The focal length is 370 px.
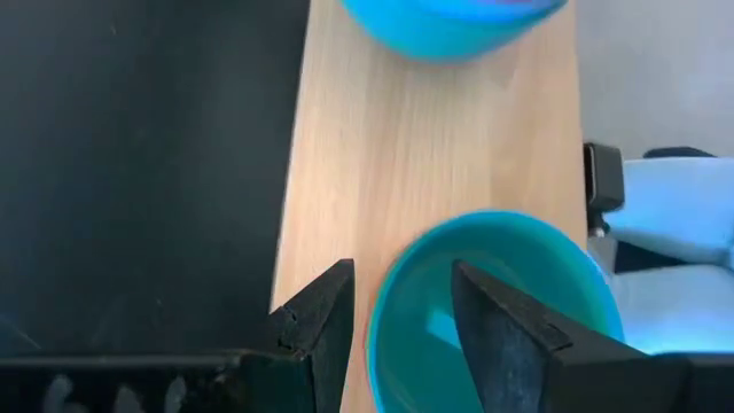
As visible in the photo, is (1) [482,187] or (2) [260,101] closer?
(1) [482,187]

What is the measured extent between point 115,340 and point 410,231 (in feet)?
0.611

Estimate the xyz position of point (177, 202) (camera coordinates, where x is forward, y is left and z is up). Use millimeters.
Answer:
(239, 125, 5)

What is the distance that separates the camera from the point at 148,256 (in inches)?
9.05

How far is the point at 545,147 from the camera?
24.7cm

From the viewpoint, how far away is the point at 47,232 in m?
0.221

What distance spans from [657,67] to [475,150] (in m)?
1.504

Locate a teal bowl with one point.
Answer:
(517, 281)

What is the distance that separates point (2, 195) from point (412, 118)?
25.1 centimetres

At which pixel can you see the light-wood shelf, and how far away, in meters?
(423, 149), 0.230 meters

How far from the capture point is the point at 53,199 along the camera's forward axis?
0.738ft

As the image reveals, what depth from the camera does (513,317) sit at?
0.228 feet

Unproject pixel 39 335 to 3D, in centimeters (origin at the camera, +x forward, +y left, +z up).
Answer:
(21.1, 19.0, -7.2)

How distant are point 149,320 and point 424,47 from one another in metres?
0.223

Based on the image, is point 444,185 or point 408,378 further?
point 444,185

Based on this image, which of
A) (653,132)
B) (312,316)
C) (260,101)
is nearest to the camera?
(312,316)

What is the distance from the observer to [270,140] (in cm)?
25.8

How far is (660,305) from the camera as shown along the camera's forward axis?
589mm

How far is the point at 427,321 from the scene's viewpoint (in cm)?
20.4
